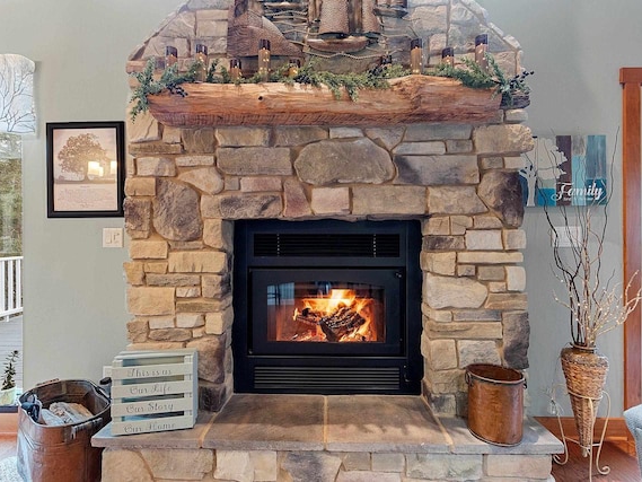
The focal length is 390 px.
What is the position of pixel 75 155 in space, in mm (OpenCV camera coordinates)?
(-1505, -525, 2393)

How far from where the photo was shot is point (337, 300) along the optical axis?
2150mm

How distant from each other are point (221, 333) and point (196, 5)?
5.15ft

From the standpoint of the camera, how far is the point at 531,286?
2.29 metres

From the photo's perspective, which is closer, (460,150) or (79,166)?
(460,150)

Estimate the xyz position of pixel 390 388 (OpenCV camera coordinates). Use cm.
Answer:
(37, 79, 208)

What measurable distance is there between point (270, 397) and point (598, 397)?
1617 millimetres

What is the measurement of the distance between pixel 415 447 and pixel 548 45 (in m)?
2.32

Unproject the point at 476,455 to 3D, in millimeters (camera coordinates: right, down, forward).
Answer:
(648, 892, 1626)

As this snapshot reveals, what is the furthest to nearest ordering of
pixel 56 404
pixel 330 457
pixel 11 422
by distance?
pixel 11 422 → pixel 56 404 → pixel 330 457

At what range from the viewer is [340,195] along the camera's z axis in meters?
1.85

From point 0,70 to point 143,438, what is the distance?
7.46 feet

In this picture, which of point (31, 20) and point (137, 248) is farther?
point (31, 20)

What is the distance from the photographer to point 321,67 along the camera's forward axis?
6.11 feet

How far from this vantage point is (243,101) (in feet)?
5.49

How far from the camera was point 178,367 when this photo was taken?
67.9 inches

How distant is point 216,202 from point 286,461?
118cm

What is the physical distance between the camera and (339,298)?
2148mm

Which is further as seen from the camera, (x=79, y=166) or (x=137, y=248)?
(x=79, y=166)

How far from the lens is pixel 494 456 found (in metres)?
1.62

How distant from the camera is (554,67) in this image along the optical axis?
229cm

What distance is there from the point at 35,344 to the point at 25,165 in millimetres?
1107

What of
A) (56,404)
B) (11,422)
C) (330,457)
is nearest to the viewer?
(330,457)
